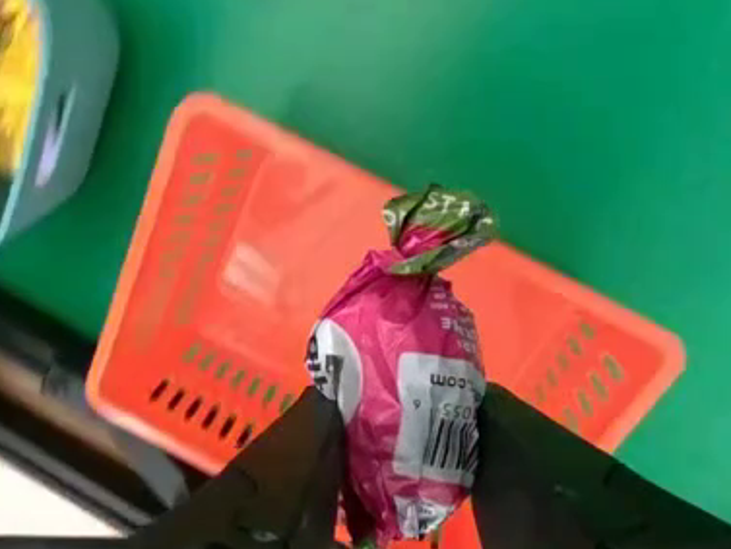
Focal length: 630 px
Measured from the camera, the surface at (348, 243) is 23.6 centimetres away.
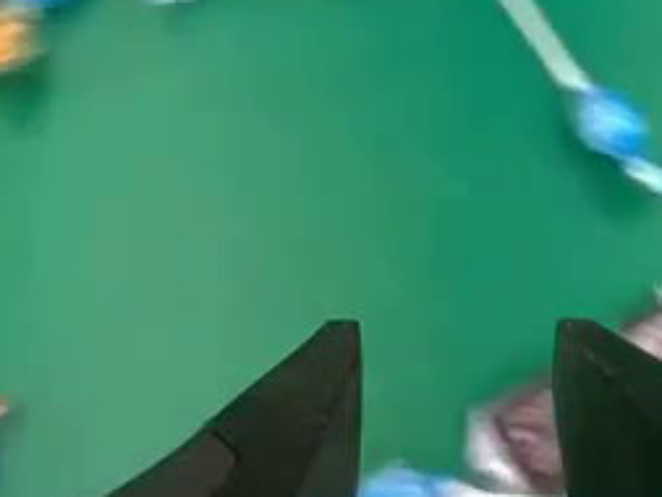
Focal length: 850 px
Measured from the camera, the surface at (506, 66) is 29.5 centimetres away.
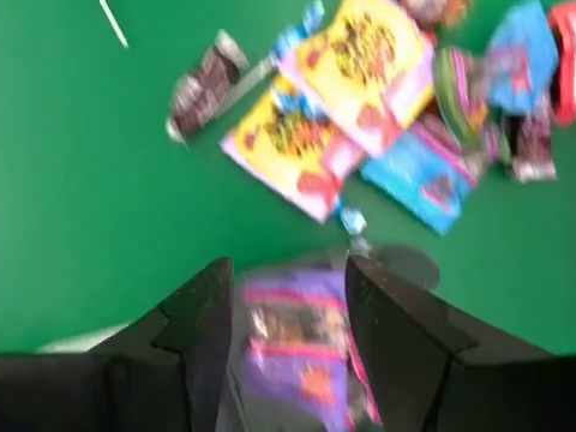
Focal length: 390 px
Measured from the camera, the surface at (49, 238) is 25.6 centimetres away.
